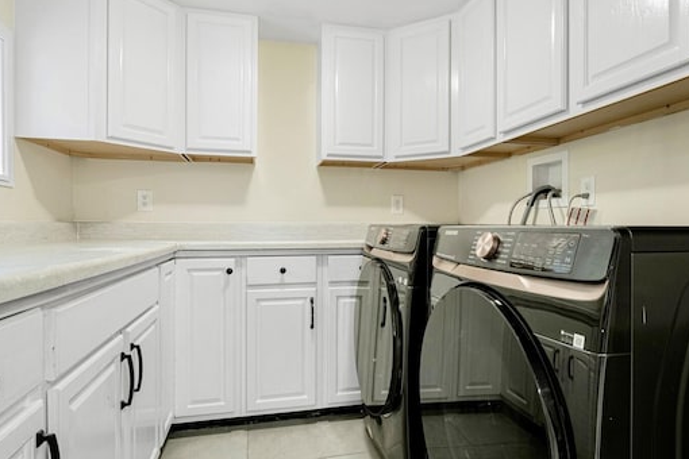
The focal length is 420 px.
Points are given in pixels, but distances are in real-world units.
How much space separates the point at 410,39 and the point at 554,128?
104cm

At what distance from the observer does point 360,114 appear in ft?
7.85

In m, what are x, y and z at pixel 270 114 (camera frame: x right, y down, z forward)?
(-0.45, -0.71, 2.60)

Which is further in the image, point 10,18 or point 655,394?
point 10,18

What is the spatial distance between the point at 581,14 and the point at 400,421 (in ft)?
4.78

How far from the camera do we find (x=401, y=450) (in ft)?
4.60

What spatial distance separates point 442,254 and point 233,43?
177 centimetres

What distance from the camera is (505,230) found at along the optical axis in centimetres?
87

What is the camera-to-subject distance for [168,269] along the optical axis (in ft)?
6.03

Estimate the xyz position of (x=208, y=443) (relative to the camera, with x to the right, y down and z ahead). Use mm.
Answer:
(-614, 974, 1940)

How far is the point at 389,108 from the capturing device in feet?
7.88

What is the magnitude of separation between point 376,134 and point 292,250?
856mm

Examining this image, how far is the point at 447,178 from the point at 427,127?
62 cm

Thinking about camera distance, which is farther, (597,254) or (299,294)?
(299,294)

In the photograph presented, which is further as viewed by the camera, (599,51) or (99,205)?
(99,205)

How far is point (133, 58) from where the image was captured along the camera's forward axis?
6.66 feet

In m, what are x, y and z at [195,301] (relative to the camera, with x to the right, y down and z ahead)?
(-0.69, 0.34, 1.98)

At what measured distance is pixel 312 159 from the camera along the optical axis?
266cm

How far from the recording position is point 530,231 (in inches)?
31.4

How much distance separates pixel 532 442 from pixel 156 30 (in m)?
2.30

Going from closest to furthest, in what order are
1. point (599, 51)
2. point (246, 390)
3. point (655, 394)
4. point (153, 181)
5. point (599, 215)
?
point (655, 394) < point (599, 51) < point (599, 215) < point (246, 390) < point (153, 181)

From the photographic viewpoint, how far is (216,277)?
78.8 inches

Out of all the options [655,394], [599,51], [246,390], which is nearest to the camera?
[655,394]
